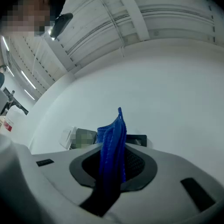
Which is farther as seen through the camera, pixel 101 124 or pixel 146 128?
pixel 101 124

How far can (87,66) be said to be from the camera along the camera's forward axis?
3.647 ft

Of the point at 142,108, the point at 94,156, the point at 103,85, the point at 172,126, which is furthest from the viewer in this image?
the point at 103,85

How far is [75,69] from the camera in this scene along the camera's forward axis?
1.418 m

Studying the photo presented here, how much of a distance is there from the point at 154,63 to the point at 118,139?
0.414m

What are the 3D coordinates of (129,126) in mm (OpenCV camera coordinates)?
(38, 32, 142)

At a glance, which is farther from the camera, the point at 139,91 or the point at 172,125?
the point at 139,91

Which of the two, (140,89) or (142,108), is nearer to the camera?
(142,108)

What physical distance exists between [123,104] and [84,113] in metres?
0.163

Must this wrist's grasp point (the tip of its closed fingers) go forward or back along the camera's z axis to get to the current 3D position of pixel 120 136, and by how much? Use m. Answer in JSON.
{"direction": "back", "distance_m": 0.023}

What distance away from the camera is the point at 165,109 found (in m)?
0.117

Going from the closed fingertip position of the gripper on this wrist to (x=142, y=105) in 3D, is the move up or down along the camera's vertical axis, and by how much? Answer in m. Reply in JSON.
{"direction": "up", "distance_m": 0.068}

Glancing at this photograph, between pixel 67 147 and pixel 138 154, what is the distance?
0.824ft

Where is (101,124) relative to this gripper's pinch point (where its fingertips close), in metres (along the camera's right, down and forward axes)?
(-0.033, -0.018, 0.080)

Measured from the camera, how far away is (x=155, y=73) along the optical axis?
0.703 ft

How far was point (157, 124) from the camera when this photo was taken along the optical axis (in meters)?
0.110

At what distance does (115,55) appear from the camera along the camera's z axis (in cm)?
80.4

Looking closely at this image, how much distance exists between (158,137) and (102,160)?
0.321 feet

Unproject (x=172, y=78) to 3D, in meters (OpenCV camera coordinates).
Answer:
(0.196, -0.112, 0.152)

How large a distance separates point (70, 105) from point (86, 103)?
182mm

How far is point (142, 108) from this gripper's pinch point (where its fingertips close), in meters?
0.104

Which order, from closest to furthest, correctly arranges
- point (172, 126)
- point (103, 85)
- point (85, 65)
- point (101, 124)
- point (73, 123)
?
1. point (172, 126)
2. point (101, 124)
3. point (73, 123)
4. point (103, 85)
5. point (85, 65)

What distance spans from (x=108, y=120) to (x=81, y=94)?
33.1 centimetres

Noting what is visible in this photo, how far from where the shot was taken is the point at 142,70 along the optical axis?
26.8 cm

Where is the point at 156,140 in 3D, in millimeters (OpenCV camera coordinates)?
(76, 50, 96)

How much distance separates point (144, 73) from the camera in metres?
0.246

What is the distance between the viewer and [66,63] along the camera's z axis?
4.341 ft
